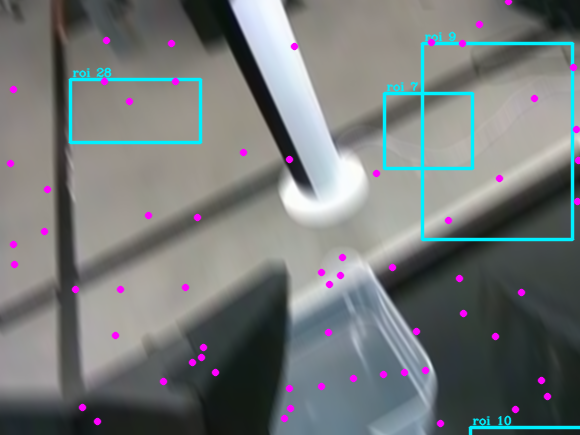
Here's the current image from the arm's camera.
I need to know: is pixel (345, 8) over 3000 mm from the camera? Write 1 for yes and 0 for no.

0

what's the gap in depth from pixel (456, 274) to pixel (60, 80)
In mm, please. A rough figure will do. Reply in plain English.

Depth difference is 2464 mm.

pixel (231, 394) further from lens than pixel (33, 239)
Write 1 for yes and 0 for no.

0

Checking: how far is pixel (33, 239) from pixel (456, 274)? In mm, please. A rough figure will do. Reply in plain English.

~2032 mm

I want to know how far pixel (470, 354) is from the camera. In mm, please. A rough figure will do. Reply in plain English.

It's roughly 418 mm from the lens.

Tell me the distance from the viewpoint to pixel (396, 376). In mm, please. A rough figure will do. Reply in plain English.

About 428 mm from the camera.

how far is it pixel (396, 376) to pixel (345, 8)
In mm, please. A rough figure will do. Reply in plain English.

My estimate is 2343 mm.

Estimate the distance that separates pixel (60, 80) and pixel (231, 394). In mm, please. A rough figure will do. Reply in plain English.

They're about 3224 mm apart.

